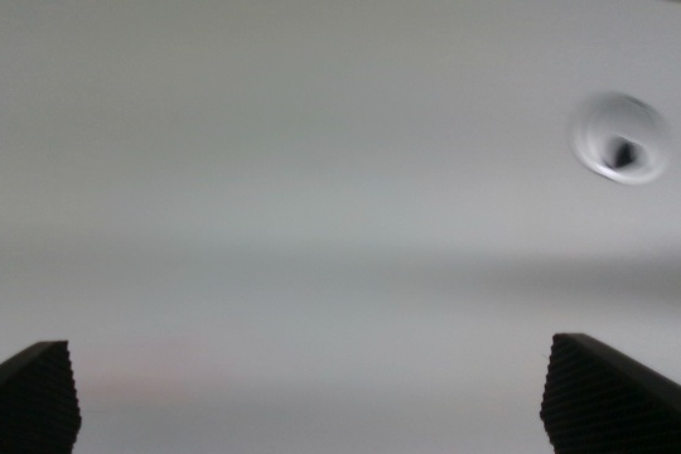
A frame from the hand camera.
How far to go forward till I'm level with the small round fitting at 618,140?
0.248 m
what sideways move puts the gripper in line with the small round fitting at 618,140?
Right 0.193 m
